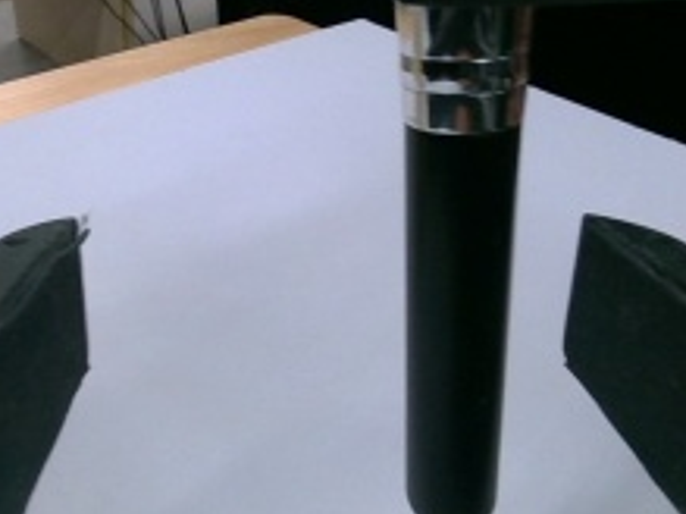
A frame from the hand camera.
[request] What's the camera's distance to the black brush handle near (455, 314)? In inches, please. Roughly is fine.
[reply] 4
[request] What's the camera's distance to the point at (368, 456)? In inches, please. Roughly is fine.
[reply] 10
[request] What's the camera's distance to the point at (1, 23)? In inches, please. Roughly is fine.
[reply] 79
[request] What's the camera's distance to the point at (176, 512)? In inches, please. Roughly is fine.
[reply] 9
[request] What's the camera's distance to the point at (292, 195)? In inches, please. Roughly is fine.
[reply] 14
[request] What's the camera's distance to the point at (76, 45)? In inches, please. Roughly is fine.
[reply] 67
